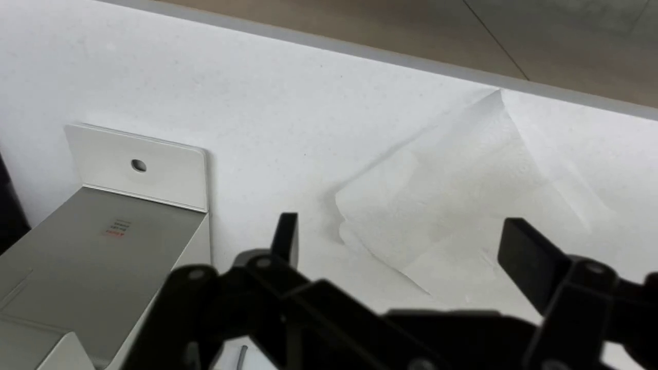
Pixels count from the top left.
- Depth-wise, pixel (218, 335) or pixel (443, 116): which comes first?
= pixel (218, 335)
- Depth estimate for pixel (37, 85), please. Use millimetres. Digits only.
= 474
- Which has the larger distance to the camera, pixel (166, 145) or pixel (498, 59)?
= pixel (498, 59)
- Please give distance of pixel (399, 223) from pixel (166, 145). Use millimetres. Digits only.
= 316
